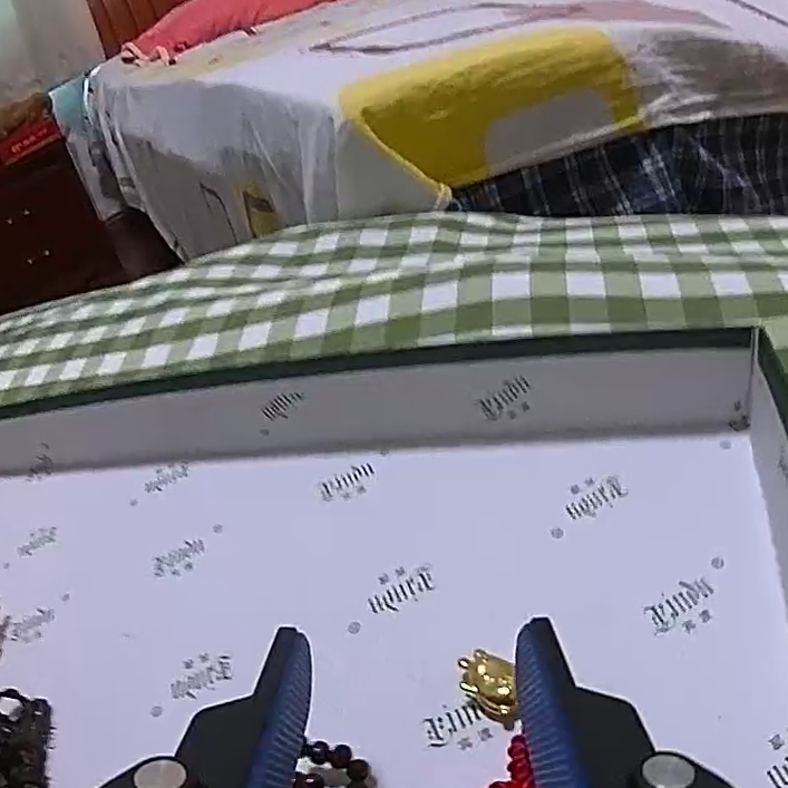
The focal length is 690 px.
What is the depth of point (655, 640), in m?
0.149
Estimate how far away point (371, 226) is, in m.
0.376
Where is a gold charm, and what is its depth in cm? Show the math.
Position in the image: (488, 680)
Opposite edges: (484, 650), (490, 719)
Size in the image = sqrt((490 - 484)**2 + (719 - 650)**2) = 69 px
True size ~ 1.6 cm
Distance = focal length * true size / size in the image = 690 * 1.6 / 69 = 16.0 cm
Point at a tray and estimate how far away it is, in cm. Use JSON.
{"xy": [767, 392], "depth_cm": 16.3}
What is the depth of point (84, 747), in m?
0.163
